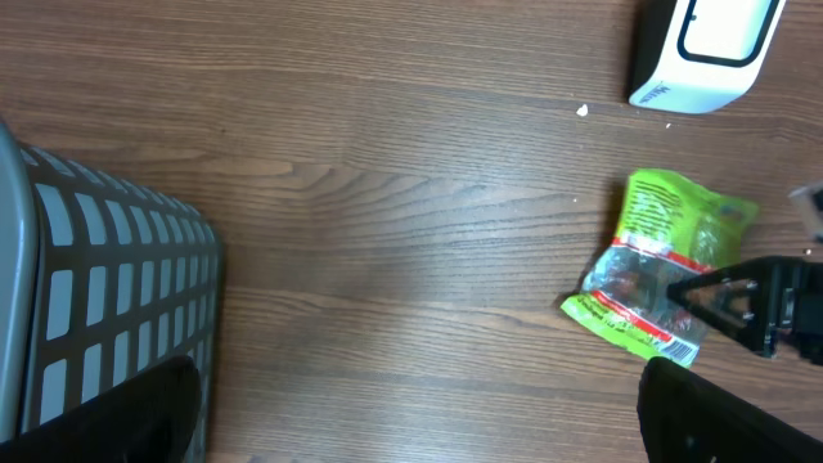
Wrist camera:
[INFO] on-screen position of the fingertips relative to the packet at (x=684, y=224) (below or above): below
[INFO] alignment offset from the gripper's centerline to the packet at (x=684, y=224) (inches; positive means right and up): 10.0, -3.6
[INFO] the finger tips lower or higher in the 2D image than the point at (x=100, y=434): higher
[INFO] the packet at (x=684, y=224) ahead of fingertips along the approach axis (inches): 11.2
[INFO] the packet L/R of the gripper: right
